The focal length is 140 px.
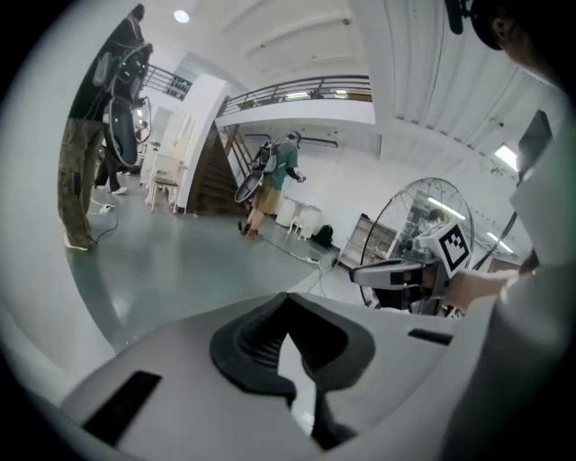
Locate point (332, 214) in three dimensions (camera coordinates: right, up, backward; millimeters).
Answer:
(1178, 326, -3332)

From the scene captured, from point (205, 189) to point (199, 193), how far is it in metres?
0.201

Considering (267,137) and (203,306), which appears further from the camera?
(267,137)

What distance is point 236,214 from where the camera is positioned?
113.09 inches

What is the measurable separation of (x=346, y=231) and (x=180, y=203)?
342.4 cm

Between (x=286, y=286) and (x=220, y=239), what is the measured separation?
96.6cm

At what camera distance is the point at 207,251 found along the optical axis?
3.990 feet

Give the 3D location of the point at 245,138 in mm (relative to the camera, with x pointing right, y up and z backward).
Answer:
(-1546, 3373, -4448)

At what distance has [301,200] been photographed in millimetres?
3764

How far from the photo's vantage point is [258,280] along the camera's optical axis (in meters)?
1.147

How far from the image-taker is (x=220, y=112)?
4.245 m

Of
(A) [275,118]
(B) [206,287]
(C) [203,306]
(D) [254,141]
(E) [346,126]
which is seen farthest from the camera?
(D) [254,141]

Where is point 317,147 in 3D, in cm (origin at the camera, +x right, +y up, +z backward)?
(88.3, 229.5, -348.0)

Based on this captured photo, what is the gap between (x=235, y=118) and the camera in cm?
357.9

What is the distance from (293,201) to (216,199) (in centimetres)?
183.1

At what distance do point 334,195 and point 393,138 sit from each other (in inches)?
73.00

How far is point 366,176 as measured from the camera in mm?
2876

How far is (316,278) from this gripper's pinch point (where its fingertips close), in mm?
1981

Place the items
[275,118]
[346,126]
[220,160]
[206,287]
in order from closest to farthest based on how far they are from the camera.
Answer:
[206,287] → [346,126] → [275,118] → [220,160]

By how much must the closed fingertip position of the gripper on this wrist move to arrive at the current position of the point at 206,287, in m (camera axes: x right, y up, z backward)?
(-0.562, -0.366, -0.707)

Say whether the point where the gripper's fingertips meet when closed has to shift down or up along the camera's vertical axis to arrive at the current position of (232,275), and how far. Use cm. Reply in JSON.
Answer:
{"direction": "down", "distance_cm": 35.2}

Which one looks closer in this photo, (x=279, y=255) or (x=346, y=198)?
(x=279, y=255)

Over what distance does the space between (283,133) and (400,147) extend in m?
3.238

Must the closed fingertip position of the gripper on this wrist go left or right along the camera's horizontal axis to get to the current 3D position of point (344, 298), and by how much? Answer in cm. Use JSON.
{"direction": "right", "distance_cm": 86.2}

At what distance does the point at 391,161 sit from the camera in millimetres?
2530

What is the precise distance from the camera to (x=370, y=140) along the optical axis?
7.859 feet

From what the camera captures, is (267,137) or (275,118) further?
(267,137)
